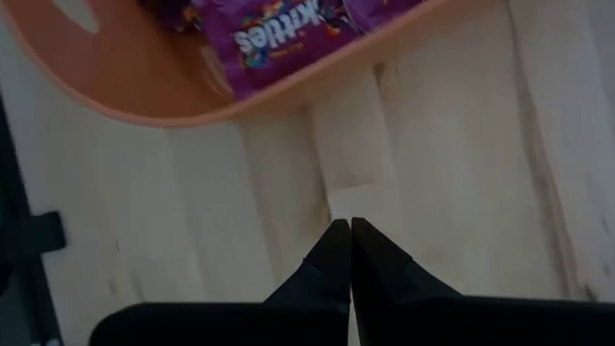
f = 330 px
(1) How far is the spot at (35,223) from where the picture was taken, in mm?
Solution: 209
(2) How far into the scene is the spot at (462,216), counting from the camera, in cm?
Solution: 20.1
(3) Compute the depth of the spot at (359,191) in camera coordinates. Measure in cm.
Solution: 20.4
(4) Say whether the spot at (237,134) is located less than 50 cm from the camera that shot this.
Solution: yes
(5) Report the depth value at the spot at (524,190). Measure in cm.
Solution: 19.9
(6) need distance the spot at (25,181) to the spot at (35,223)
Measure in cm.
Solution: 3.0
